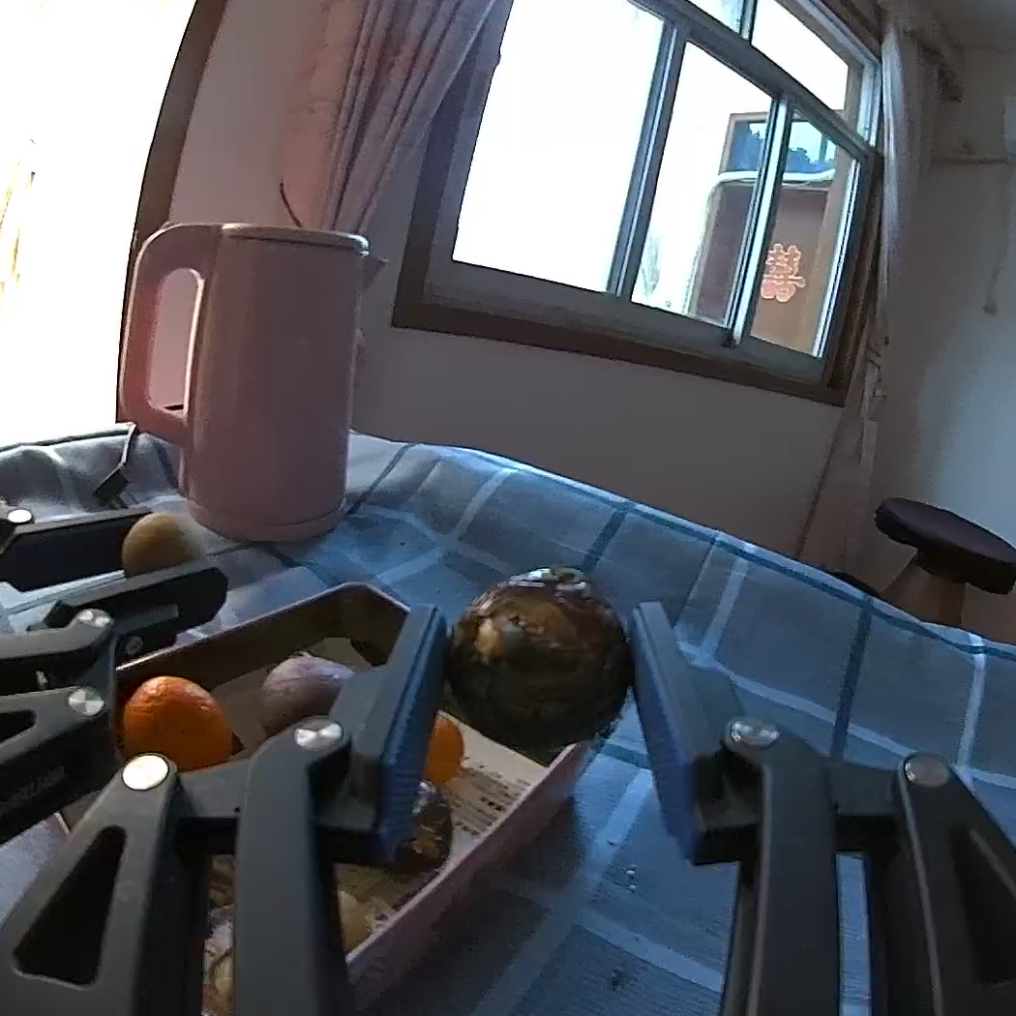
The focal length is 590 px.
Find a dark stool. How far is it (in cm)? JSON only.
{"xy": [955, 552], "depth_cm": 158.4}
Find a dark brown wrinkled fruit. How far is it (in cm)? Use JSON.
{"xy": [541, 652], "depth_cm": 10.7}
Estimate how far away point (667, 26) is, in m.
1.287
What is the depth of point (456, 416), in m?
1.312
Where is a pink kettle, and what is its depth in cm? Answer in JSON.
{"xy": [261, 430], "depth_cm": 38.9}
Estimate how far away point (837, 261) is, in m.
2.025
